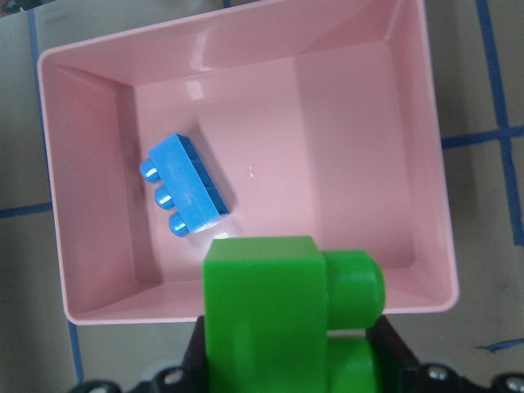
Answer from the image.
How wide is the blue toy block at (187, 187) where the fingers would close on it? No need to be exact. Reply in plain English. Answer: For the blue toy block at (187, 187), the width is 0.06 meters.
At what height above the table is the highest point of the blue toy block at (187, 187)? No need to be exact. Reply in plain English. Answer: Measured up from the table, the highest point of the blue toy block at (187, 187) is at 0.04 meters.
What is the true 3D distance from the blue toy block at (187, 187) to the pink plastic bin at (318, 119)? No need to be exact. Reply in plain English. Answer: The segment joining the blue toy block at (187, 187) and the pink plastic bin at (318, 119) has a length of 0.15 meters.
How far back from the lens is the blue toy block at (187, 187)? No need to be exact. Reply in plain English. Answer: The z-distance from the camera to the blue toy block at (187, 187) is 0.38 meters.
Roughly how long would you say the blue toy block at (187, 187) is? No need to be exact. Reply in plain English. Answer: The maximum extent of the blue toy block at (187, 187) is roughly 0.10 meters.
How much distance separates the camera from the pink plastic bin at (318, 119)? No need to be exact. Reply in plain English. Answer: Relative to the camera, the pink plastic bin at (318, 119) sits at a depth of 0.38 meters.
